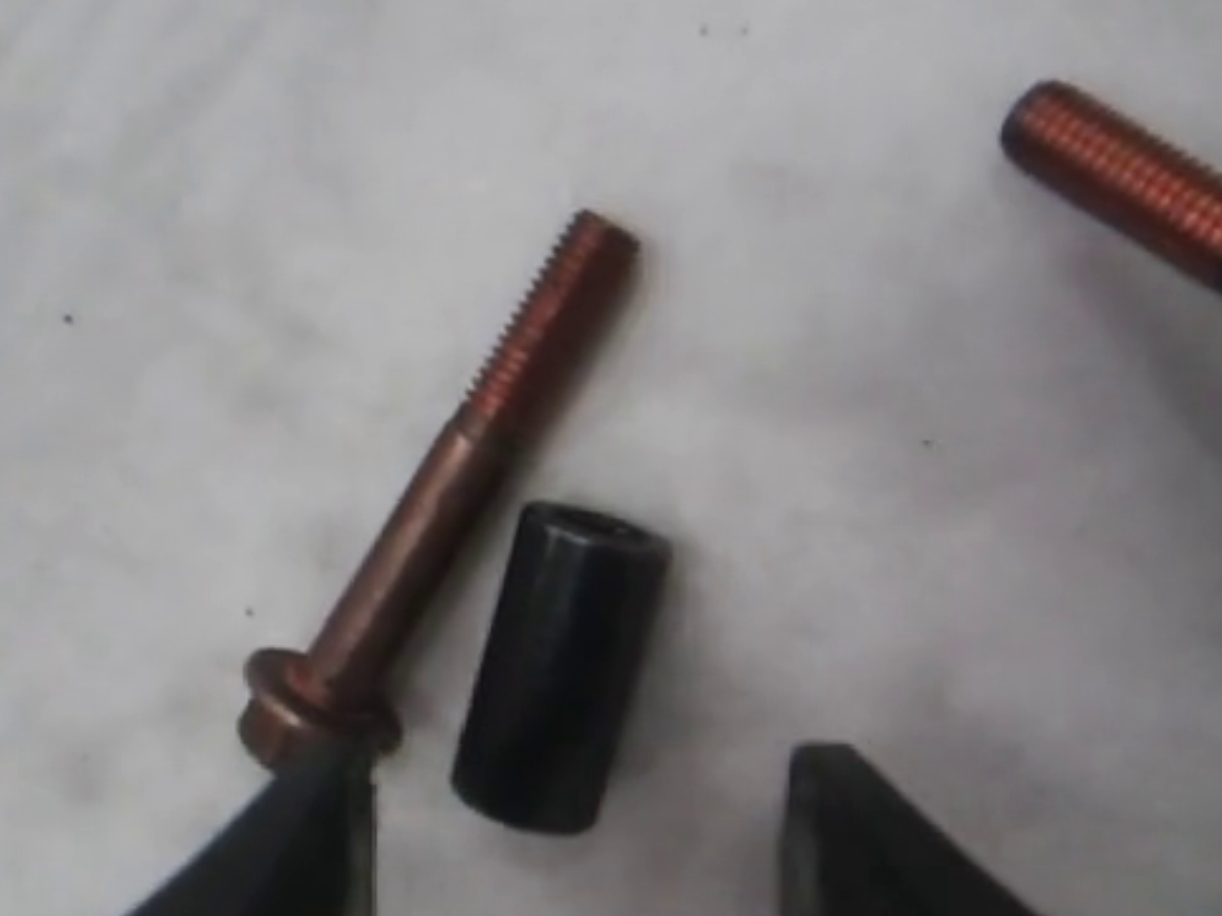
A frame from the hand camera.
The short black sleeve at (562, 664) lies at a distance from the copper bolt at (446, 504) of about 2.3 cm.
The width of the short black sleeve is 1.8 cm.
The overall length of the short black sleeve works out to 3.6 cm.
